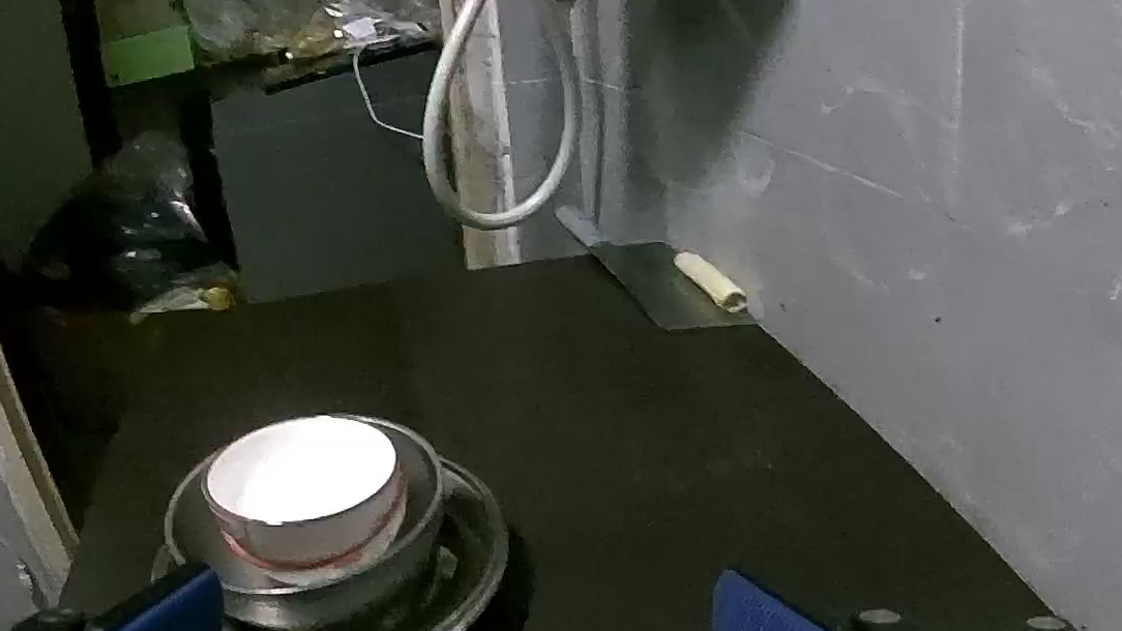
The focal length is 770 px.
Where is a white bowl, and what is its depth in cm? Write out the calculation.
Pixel: (300, 490)
Edges: (214, 515), (398, 469)
Span in the image = √((398 - 214)² + (515 - 469)²) = 190 px
Real span ≈ 8.0 cm
Depth = focal length × real span / span in the image = 770 × 8.0 / 190 = 32.4 cm
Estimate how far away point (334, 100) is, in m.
1.224
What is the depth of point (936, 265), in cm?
35.4
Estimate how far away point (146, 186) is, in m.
1.841
